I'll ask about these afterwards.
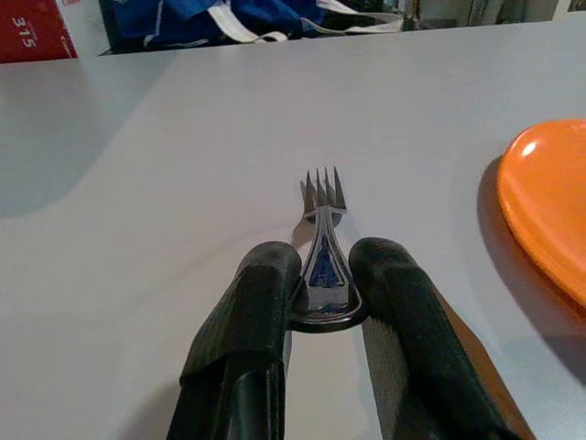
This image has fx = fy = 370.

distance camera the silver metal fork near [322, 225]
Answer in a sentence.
The silver metal fork near [322, 225] has a depth from the camera of 12.2 centimeters.
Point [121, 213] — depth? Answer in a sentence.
Relative to the camera, point [121, 213] sits at a depth of 22.9 centimeters.
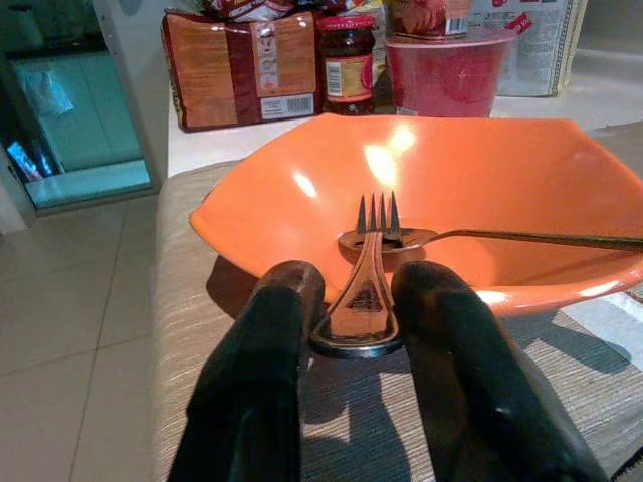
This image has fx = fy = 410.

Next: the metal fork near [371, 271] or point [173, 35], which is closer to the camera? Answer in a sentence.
In the comparison between the metal fork near [371, 271] and point [173, 35], the closer to the camera is the metal fork near [371, 271].
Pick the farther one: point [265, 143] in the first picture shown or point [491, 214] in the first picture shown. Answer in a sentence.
Of point [265, 143] in the first picture shown and point [491, 214] in the first picture shown, the one with the larger depth is point [265, 143] in the first picture shown.
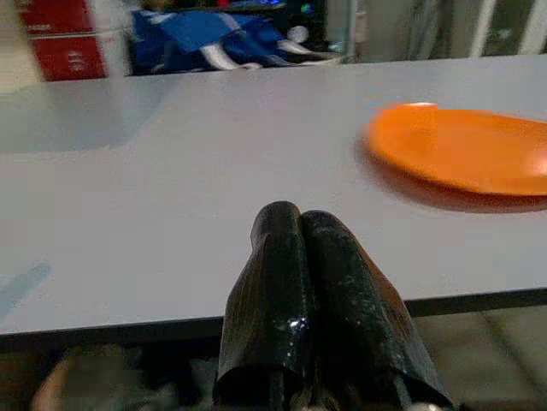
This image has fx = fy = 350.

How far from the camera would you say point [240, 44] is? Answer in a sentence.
From the viewpoint of this photo, point [240, 44] is 86.0 centimeters away.
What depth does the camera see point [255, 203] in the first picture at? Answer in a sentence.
The estimated depth of point [255, 203] in the first picture from the camera is 23.0 centimeters.
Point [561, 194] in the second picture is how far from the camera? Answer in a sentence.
Point [561, 194] in the second picture is at a depth of 19.8 centimeters.
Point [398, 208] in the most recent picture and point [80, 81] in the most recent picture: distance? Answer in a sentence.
The distance separating point [398, 208] in the most recent picture and point [80, 81] in the most recent picture is roughly 76.7 centimeters.
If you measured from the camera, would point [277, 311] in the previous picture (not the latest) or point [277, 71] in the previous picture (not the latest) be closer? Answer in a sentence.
Of point [277, 311] in the previous picture (not the latest) and point [277, 71] in the previous picture (not the latest), the camera is closer to point [277, 311] in the previous picture (not the latest).
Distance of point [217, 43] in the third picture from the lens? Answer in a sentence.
Point [217, 43] in the third picture lies at roughly 84.0 centimeters from the camera.
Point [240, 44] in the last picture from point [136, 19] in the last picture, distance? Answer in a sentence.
Point [240, 44] in the last picture and point [136, 19] in the last picture sit about 25.2 centimeters from each other.
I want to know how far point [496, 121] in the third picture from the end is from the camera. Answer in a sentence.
Relative to the camera, point [496, 121] in the third picture from the end sits at a depth of 30.1 centimeters.
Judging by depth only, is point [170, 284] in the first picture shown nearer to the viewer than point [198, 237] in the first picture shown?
Yes.
